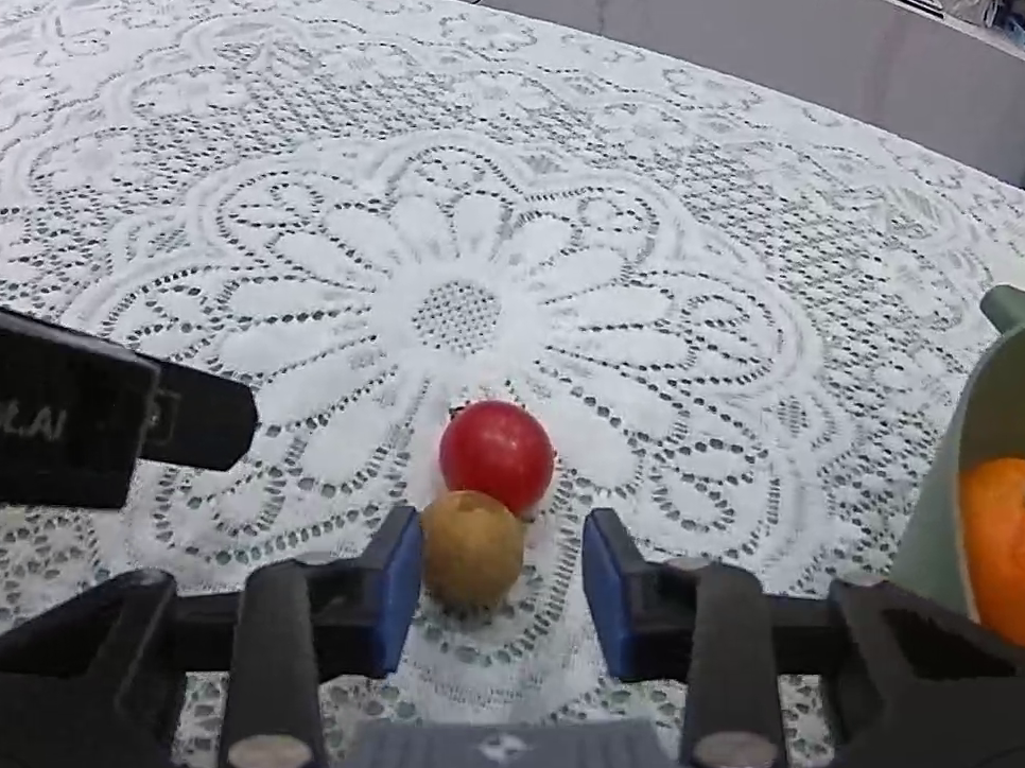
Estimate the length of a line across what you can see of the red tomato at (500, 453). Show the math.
Actual size ≈ 2.9 cm
Edges: (444, 433), (551, 472)
Size in pixels = √((551 - 444)² + (472 - 433)²) = 114 px
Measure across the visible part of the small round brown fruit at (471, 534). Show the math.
Actual size ≈ 2.6 cm
Edges: (471, 491), (471, 606)
Size in pixels = 606 - 491 = 115 px
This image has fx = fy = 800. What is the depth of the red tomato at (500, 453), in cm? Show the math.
Distance from the camera = focal length · actual size / size in pixels = 800 · 2.9 / 114 = 20.4 cm
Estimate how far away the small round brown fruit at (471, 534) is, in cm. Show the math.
Distance from the camera = focal length · actual size / size in pixels = 800 · 2.6 / 115 = 18.1 cm
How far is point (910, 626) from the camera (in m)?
0.076
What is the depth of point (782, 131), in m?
0.422
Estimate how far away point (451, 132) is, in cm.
35.9
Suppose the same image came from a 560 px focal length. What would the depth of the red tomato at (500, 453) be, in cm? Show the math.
Distance from the camera = focal length · actual size / size in pixels = 560 · 2.9 / 114 = 14.2 cm
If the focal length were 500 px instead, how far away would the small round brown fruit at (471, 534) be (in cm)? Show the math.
Distance from the camera = focal length · actual size / size in pixels = 500 · 2.6 / 115 = 11.3 cm
